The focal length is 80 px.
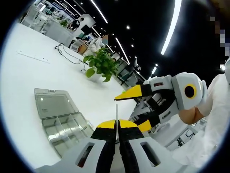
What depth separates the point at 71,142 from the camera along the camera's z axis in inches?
6.04

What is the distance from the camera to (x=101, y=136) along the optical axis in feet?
0.208

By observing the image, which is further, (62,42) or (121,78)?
(121,78)

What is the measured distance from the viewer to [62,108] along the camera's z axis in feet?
0.674

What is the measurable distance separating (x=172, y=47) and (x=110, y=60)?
2.817 metres

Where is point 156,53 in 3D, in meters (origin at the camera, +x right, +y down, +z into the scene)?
(1.903, -1.557, 3.018)

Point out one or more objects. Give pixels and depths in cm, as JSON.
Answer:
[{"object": "open plastic box", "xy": [54, 102], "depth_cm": 19.1}]

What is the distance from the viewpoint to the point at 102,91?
691 mm

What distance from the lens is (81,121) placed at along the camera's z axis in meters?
0.234

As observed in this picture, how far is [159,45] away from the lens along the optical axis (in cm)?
250.5

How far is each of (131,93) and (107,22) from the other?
4.845 m

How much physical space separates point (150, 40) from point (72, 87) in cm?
349.2

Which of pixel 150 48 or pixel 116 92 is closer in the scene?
pixel 116 92

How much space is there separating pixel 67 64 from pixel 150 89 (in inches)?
24.51

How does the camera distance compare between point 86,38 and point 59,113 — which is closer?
point 59,113

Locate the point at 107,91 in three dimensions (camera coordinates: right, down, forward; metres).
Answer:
(-0.094, 0.055, 0.811)

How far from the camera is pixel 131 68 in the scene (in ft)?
7.142

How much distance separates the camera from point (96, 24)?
12.587 ft
